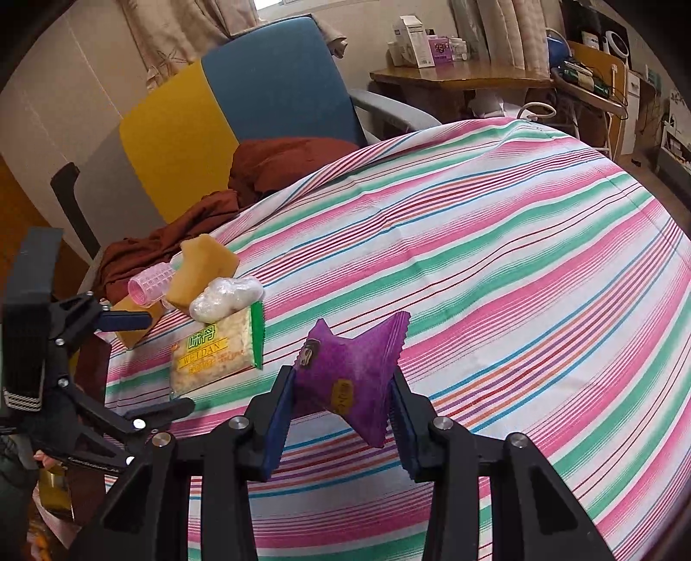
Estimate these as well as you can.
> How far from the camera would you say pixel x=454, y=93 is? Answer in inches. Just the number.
19
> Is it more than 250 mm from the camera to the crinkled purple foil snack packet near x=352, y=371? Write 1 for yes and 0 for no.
0
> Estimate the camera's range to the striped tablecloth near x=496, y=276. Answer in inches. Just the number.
7
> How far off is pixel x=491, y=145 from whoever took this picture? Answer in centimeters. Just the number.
27
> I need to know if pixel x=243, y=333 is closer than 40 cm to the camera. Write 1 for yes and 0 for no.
1
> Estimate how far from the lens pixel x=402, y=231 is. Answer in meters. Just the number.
0.23
